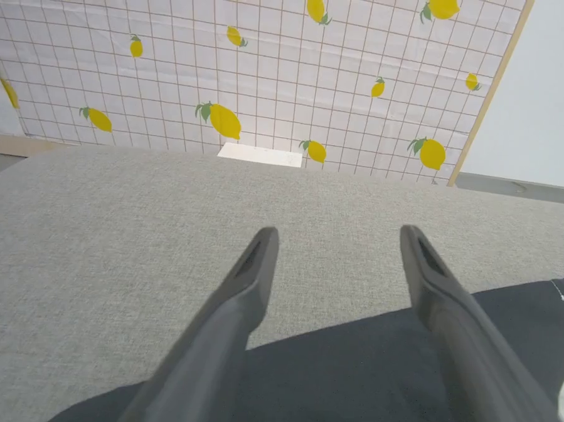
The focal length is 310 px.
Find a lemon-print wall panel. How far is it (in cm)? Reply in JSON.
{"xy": [240, 75], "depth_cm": 74.3}
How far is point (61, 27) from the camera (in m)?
0.668
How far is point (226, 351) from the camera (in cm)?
6.8
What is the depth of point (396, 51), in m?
0.718
